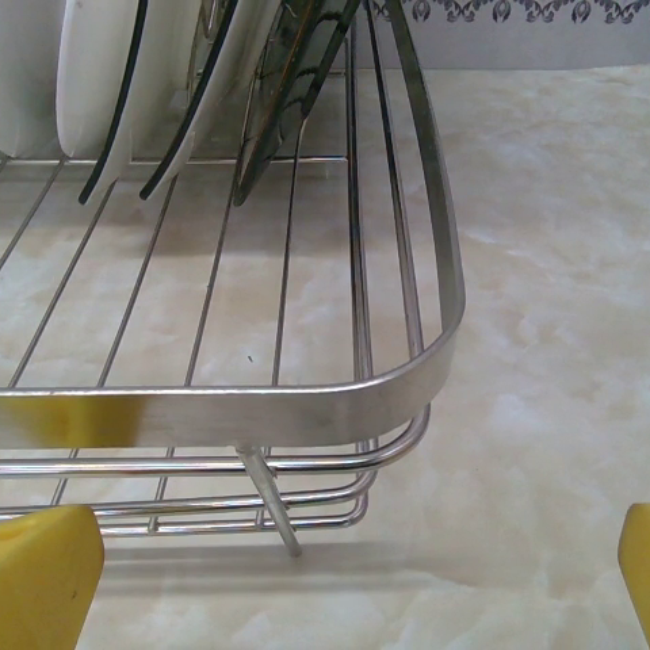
In the picture, does the plate located at (14, 33) sit to the left or to the right of the jaws of the gripper?
left
Given that the plate located at (14, 33) won't move, must the dish rack located at (360, 413) go left or right to reach it?
left
vertically in the picture, does the plate located at (14, 33) go down or up to reach the dish rack located at (360, 413)?
down
